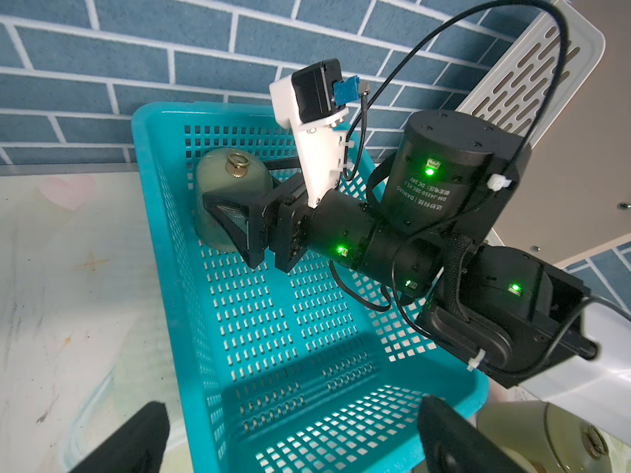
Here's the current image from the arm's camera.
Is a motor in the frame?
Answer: yes
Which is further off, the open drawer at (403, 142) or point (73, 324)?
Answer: not visible
